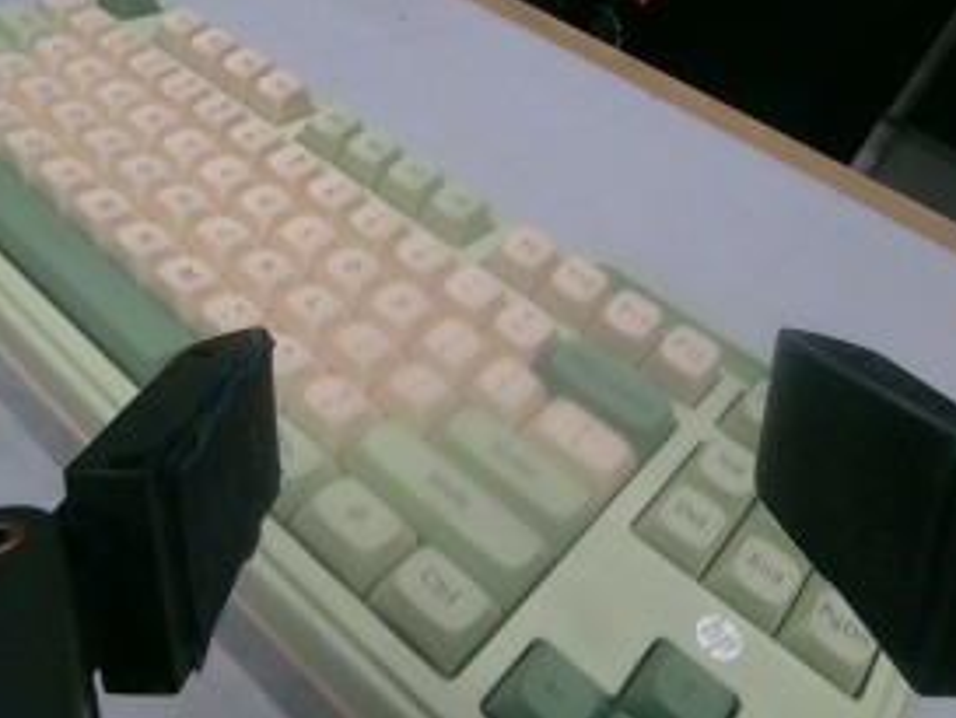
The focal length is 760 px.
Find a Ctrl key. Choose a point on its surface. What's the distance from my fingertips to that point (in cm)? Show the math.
Where the fingertips would meet: at (516, 415), depth ≈ 11.2 cm
Ctrl key: at (428, 600), depth ≈ 14.9 cm
Ahead = object depth - fingertip depth = 14.9 - 11.2 = 3.7 cm
Right of the fingertips ≈ -1.4 cm
Down from the fingertips ≈ 3.9 cm
Total distance = √(ahead² + right² + down²) = √(3.7² + (-1.4)² + 3.9²) = 5.6 cm
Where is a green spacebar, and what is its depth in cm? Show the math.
Position in the image: (110, 309)
Edges: (25, 274), (68, 228)
Span in pixels = √((68 - 25)² + (274 - 228)²) = 63 px
True span ≈ 1.6 cm
Depth = focal length · true span / span in pixels = 760 · 1.6 / 63 = 19.3 cm
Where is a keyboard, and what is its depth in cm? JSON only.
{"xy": [534, 586], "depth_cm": 16.3}
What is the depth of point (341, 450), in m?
0.174
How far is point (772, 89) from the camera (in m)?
1.634
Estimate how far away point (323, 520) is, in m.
0.158
